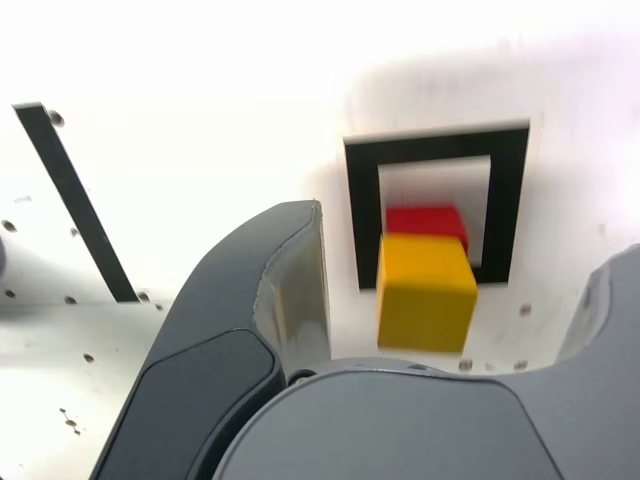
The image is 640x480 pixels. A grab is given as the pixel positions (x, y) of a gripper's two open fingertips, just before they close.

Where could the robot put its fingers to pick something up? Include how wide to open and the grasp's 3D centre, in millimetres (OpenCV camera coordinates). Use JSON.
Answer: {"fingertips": [[356, 275], [480, 285]], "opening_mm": 64, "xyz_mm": [53, 21, 205]}

